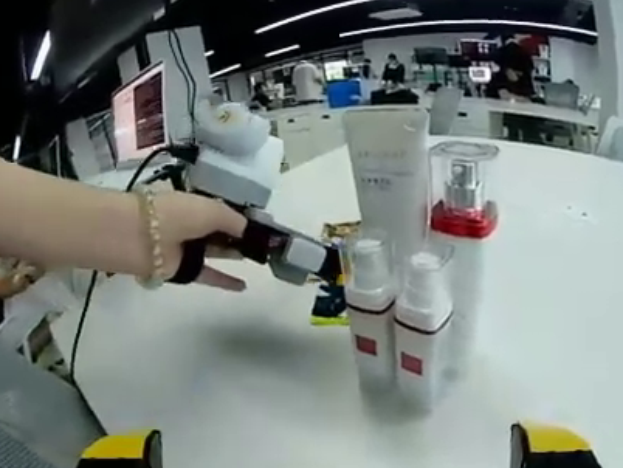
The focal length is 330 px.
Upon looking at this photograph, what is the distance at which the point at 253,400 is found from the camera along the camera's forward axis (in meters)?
0.238

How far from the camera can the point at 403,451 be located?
0.172 meters

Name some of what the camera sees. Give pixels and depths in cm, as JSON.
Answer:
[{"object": "red collar", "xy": [462, 222], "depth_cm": 17.3}, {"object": "white tube", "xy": [386, 182], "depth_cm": 20.1}]

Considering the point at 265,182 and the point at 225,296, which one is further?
the point at 225,296

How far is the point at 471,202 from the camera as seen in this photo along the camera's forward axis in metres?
0.171

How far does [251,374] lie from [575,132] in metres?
3.442

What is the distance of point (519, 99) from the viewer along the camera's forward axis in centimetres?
264.4

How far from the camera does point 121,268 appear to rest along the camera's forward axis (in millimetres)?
206

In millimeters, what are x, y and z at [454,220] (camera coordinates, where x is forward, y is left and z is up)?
(176, -82, 10)

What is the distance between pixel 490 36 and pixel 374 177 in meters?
5.860

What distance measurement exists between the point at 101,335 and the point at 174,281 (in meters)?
0.228

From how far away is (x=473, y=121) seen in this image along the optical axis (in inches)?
79.22

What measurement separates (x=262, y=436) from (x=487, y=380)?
17.7cm

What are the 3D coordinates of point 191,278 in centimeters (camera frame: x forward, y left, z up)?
(25.7, 10.0, -3.4)

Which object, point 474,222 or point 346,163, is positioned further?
point 346,163

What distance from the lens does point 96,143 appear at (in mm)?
4183

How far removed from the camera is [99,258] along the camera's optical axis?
0.625 ft

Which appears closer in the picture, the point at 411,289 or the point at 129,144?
the point at 411,289
